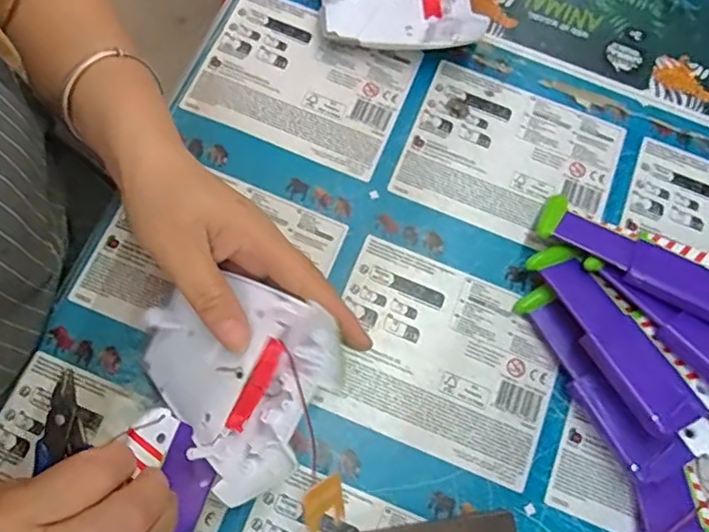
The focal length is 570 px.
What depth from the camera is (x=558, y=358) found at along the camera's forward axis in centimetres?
34.1

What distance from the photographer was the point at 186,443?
28.9 centimetres

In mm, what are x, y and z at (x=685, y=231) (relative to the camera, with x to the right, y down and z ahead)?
(211, -21, 381)

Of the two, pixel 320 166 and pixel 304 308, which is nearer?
pixel 304 308

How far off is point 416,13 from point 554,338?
0.755ft

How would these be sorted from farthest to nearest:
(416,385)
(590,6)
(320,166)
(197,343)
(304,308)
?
(590,6), (320,166), (416,385), (197,343), (304,308)

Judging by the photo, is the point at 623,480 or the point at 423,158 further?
the point at 423,158

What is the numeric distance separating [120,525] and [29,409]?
0.121 metres

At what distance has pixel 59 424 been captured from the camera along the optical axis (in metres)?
0.238

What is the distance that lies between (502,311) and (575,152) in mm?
124

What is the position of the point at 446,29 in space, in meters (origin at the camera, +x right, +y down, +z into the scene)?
(0.061, -0.158, 0.394)

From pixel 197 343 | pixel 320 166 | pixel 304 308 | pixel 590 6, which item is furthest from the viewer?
pixel 590 6

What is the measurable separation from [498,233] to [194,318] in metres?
0.194

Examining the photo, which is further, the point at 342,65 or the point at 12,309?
the point at 342,65

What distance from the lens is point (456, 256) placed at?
1.188 feet

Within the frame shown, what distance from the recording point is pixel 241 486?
27.4 centimetres

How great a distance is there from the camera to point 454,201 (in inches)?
14.74

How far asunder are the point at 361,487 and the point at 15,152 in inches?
9.71

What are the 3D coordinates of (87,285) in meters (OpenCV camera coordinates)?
(-0.158, 0.011, 0.332)

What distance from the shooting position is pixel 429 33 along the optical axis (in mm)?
382

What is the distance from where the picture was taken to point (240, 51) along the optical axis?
39.6cm

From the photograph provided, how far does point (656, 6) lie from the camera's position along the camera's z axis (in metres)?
0.439

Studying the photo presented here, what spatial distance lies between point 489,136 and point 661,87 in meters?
0.131
